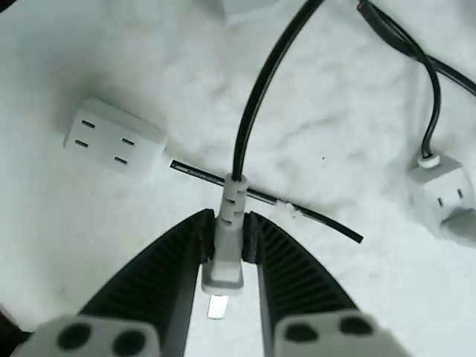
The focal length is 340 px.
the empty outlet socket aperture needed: 0.033 metres
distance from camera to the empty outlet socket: 0.193 metres
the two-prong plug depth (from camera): 0.126 metres
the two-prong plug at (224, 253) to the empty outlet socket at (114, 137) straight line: 0.106 metres
